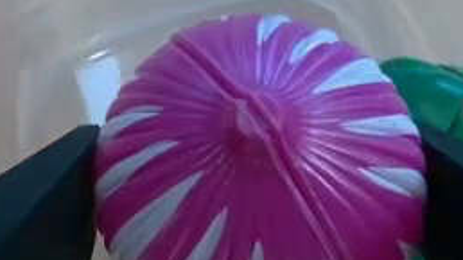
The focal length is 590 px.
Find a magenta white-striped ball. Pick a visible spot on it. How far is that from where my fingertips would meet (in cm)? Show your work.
Where the fingertips would meet: pixel (263, 153), depth: about 10.9 cm
Magenta white-striped ball: pixel (261, 192), depth: about 7.9 cm
Ahead = object depth - fingertip depth = 7.9 - 10.9 = -3.0 cm
Right of the fingertips: about -0.3 cm
Down from the fingertips: about 0.0 cm
Total distance = sqrt(ahead^2 + right^2 + down^2) = sqrt((-3.0)^2 + (-0.3)^2 + 0.0^2) = 3.0 cm
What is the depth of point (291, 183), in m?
0.079
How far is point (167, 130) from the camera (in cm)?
8.6
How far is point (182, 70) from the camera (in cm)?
9.1
